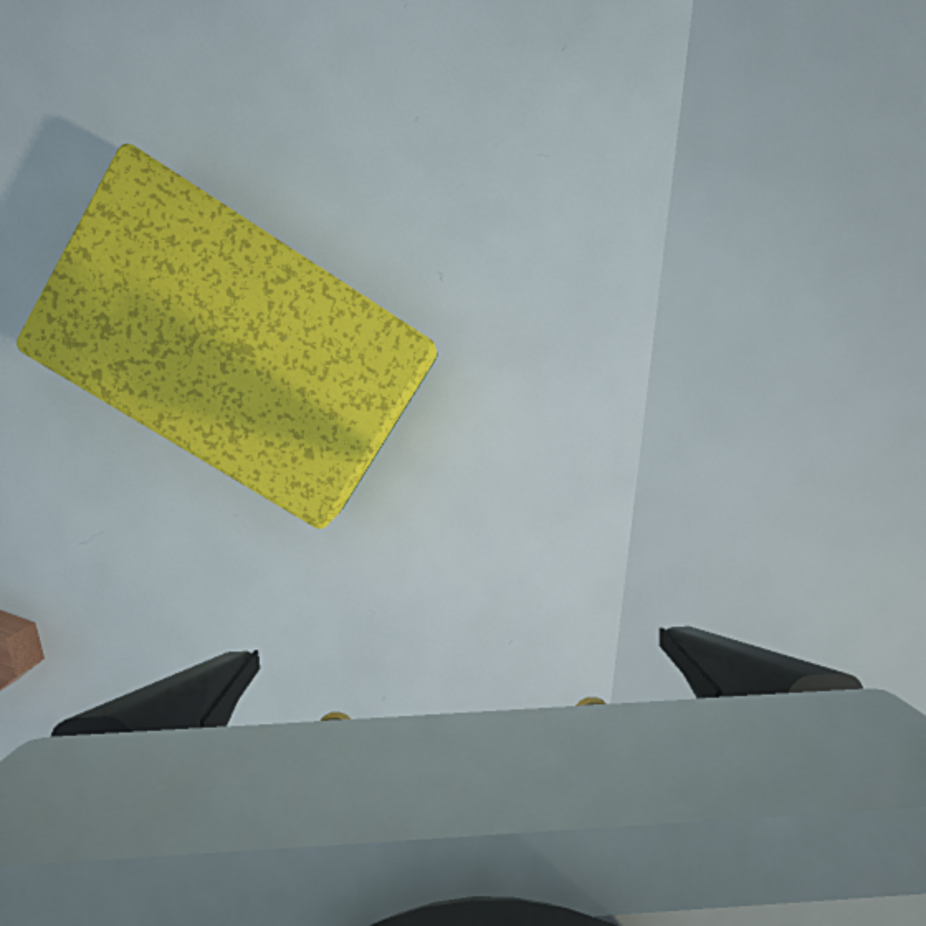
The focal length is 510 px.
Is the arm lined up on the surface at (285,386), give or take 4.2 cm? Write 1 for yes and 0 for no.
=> 0
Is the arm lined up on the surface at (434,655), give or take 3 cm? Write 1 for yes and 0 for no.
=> 0
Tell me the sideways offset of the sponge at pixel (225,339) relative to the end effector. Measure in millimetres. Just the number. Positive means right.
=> -72
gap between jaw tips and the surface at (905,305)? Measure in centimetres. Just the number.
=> 21
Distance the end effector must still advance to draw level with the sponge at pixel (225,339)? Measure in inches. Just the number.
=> 2
